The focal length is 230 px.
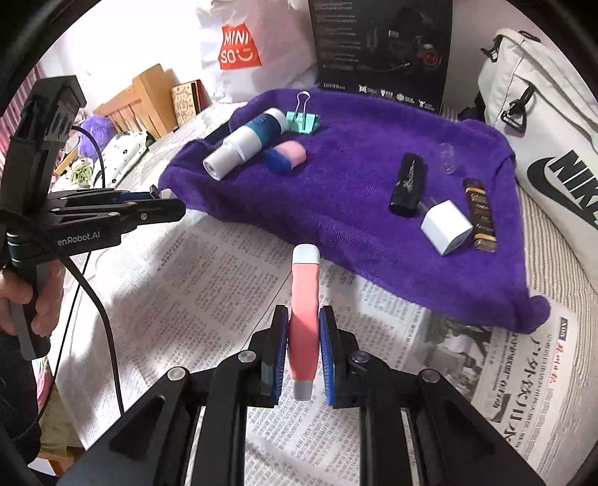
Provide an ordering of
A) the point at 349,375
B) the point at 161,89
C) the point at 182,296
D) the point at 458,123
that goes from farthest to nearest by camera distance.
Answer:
the point at 161,89, the point at 458,123, the point at 182,296, the point at 349,375

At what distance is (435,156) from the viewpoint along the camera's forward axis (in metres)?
0.206

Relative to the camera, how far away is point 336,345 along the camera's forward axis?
0.085 meters

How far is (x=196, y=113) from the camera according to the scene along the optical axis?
606mm

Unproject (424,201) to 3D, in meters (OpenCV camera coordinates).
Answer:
(0.105, -0.047, 0.178)

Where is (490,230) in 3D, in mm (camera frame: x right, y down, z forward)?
(154, -20, 143)

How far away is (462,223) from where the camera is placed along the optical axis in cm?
13.3

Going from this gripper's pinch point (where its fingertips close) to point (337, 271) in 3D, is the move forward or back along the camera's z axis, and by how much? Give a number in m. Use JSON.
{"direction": "forward", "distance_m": 0.033}

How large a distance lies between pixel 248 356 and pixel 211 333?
0.087 metres

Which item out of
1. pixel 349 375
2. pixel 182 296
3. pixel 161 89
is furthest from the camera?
pixel 161 89

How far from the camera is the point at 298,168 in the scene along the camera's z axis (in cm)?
21.8

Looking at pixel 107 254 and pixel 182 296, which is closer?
pixel 182 296

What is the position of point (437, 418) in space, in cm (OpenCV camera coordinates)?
(3.9, 4.8, 4.6)

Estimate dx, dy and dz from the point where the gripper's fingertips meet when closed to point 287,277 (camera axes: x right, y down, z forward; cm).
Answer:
(-1.3, -2.0, 3.7)

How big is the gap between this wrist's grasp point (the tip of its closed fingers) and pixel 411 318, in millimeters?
71

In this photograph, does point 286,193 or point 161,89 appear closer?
point 286,193

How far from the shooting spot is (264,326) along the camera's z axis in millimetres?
148

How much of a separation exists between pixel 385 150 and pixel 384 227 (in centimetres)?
10.7

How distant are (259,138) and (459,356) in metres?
0.266

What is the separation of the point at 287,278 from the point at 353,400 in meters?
0.109

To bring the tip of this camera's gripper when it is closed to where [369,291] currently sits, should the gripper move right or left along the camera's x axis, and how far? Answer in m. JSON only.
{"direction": "right", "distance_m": 0.043}

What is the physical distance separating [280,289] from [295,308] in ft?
0.147

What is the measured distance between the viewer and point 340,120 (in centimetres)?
25.9

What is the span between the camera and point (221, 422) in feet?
0.155

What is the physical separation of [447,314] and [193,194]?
0.237 meters

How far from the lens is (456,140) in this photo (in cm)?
19.8

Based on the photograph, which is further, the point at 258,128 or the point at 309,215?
the point at 258,128
